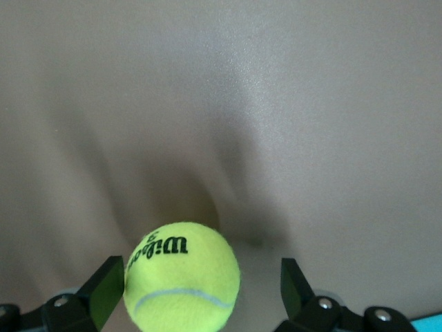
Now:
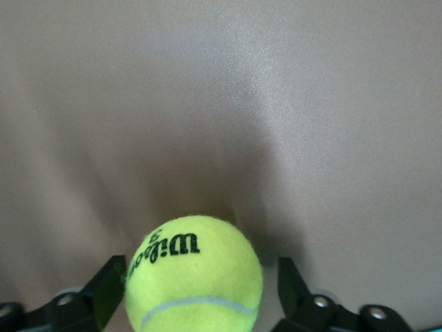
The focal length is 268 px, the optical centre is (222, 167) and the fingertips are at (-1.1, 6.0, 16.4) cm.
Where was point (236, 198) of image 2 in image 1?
[226, 200]
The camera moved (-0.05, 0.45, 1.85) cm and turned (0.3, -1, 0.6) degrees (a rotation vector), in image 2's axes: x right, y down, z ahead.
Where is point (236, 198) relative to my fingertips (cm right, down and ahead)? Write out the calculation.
Match in image 1: (226, 200)
Lens distortion: small
With the camera's turn undone = (226, 200) rotated by (-0.3, 1, -0.6) degrees = (231, 201)
Shift in x = 231 − 236 = -5 px, too small to triangulate
Depth by eye ≈ 16.0 cm
Right of the camera = (x − centre x) × depth / focal length = (236 − 222) × 16.0 / 268 = 0.8 cm
Down from the camera = (y − centre y) × depth / focal length = (198 − 167) × 16.0 / 268 = 1.9 cm
From the fingertips = (right, down, depth) − fingertips = (0.8, 1.9, 16.0) − (-1.1, 6.0, 16.4) = (1.9, -4.1, -0.4) cm
Is that point where the fingertips would close? no
